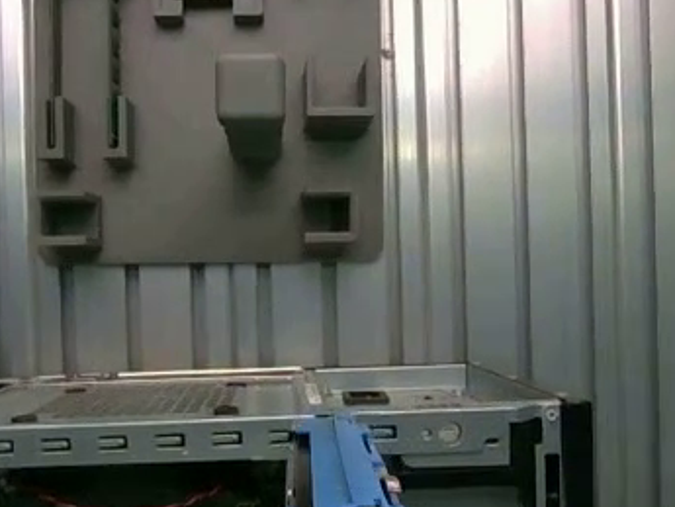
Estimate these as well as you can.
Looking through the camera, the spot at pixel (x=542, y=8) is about 49 centimeters away.
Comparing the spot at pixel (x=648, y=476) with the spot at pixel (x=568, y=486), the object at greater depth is the spot at pixel (x=648, y=476).
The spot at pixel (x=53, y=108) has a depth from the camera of 44 centimeters.
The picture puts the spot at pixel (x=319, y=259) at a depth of 47 centimeters.
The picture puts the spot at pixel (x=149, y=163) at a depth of 46 centimeters.
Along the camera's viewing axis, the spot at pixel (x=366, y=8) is 47 centimeters out.
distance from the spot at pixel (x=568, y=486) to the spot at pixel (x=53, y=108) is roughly 34 centimeters
